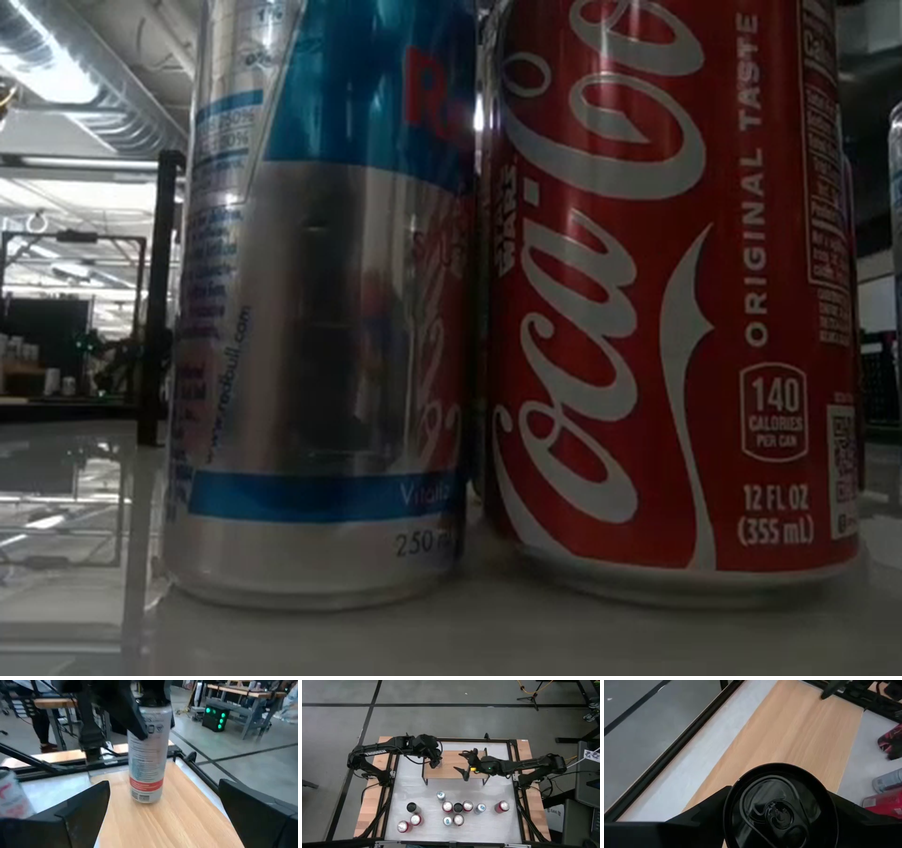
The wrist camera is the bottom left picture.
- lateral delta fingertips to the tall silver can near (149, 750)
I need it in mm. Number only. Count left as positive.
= +10
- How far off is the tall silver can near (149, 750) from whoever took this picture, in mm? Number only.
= 202
